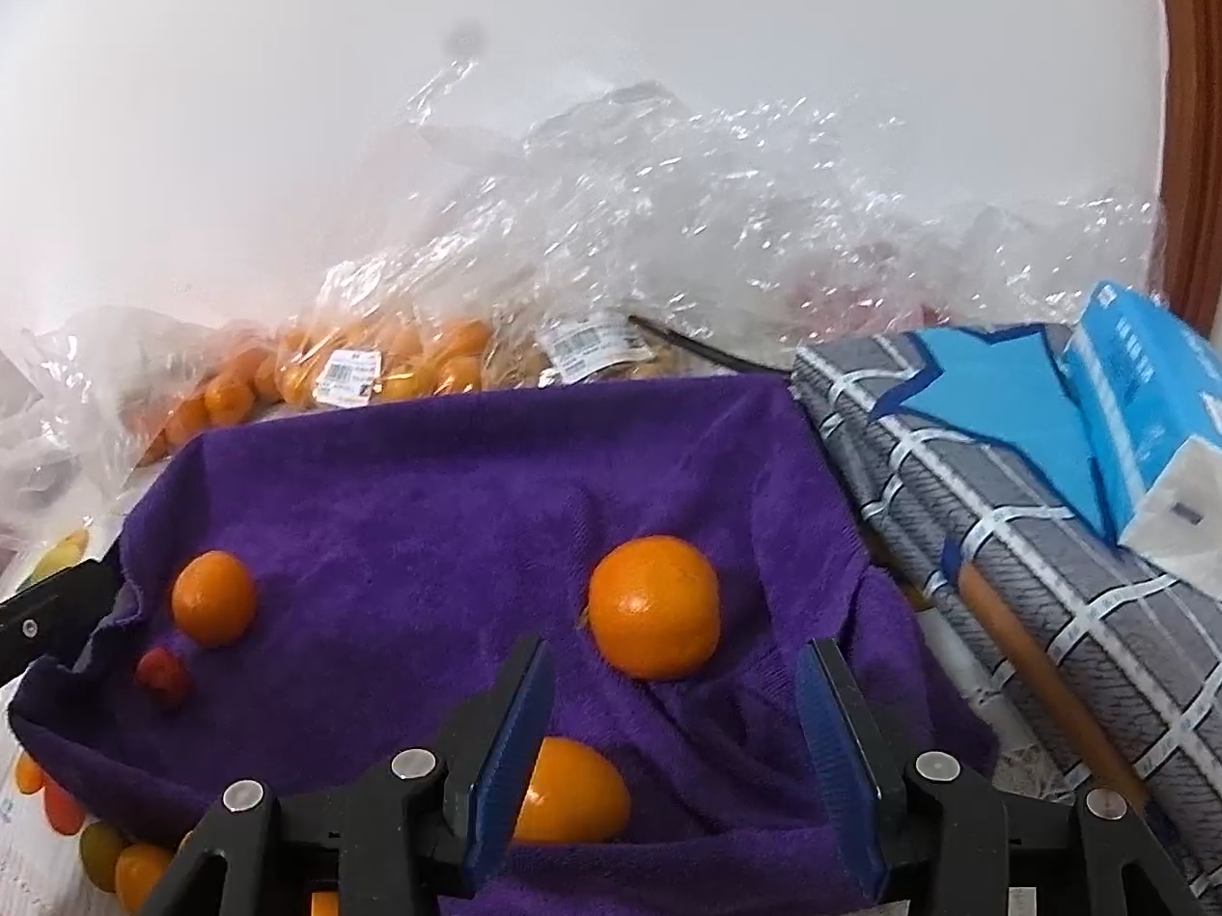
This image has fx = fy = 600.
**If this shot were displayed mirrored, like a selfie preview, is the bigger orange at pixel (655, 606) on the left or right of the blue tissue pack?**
right

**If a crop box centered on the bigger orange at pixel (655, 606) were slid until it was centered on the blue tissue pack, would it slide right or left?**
right

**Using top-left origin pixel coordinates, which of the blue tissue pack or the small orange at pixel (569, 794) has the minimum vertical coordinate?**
the blue tissue pack

